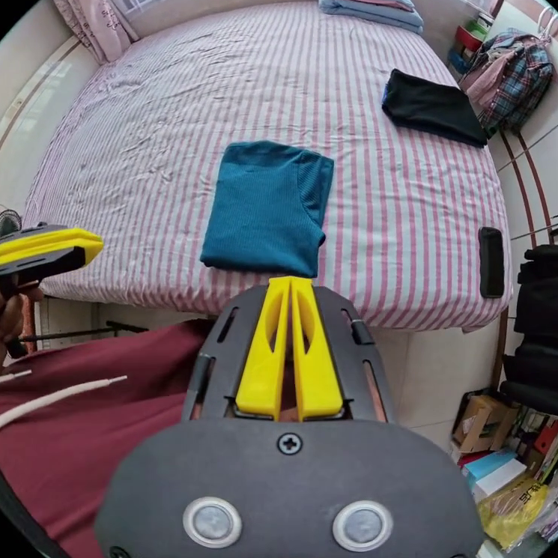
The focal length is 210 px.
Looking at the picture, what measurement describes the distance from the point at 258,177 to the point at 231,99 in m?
0.364

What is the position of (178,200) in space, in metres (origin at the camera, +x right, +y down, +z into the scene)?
(-0.268, -0.208, 0.504)

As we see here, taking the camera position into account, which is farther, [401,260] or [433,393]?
[433,393]

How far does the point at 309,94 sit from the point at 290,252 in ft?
1.685

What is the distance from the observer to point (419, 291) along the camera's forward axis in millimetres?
391

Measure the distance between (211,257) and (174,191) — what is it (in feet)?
0.862

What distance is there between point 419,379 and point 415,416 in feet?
0.766

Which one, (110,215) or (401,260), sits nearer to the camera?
(401,260)

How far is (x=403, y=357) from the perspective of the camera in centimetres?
91.7

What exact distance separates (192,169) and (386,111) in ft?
1.888

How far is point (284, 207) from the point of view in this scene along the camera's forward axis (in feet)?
1.402

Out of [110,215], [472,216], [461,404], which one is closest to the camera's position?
[472,216]

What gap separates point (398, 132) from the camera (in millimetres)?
433

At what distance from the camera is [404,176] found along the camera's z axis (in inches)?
16.54

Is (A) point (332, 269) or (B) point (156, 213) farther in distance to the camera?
(B) point (156, 213)

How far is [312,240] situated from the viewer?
394 millimetres

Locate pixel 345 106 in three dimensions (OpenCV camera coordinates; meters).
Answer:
(0.183, -0.496, 0.466)

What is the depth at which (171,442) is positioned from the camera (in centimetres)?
4.4

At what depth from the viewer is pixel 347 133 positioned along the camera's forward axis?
0.457 meters

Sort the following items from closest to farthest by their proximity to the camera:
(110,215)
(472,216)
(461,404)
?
(472,216) → (110,215) → (461,404)

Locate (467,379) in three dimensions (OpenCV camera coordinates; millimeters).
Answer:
(1113, 596, 842)

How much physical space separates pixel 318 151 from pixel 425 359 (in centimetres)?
109.2

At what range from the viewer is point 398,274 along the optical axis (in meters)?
0.400
